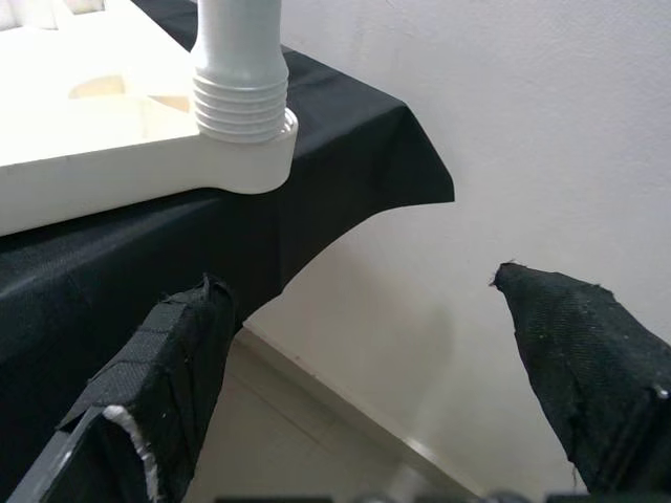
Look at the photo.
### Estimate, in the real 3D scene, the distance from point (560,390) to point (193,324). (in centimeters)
Estimated: 7.0 centimeters.

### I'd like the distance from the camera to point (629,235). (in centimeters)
It's roughly 43.9 centimeters from the lens.

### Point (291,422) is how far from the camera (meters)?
The camera is 0.867 meters from point (291,422).

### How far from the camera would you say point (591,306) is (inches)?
3.1 inches, roughly.

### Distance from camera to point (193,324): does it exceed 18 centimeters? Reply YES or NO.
NO

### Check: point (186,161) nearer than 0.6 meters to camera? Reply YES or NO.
YES

